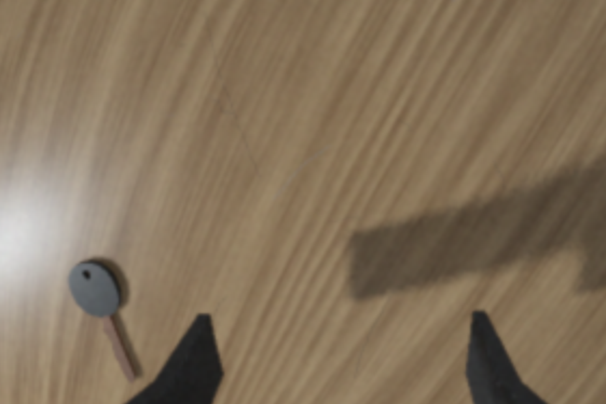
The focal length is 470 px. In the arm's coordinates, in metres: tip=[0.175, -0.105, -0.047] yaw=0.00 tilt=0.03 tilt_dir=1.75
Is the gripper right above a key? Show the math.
Key: pixel (102, 303)
Spot straight below the gripper: (345, 297)
Offset right in the picture ≈ -0.092 m
Offset up in the picture ≈ -0.002 m
Picture right, in the arm's axes = (cos(yaw), sin(yaw)) = (cos(0.00), sin(0.00)) = (1.000, 0.000)
Picture up, in the arm's axes = (-sin(yaw), cos(yaw)) = (0.000, 1.000)
Move = offset right * picture right + offset up * picture up = -0.092 * (1.000, 0.000) + (-0.002) * (0.000, 1.000) = (-0.092, -0.002) m
Target = tip + move = (0.175, -0.105) + (-0.092, -0.002) = (0.083, -0.107) m
Length of the move = sqrt((-0.092)^2 + (-0.002)^2) = 0.092 m
Lined up (within 0.02 m)? 0.092 >= 0.02, so no
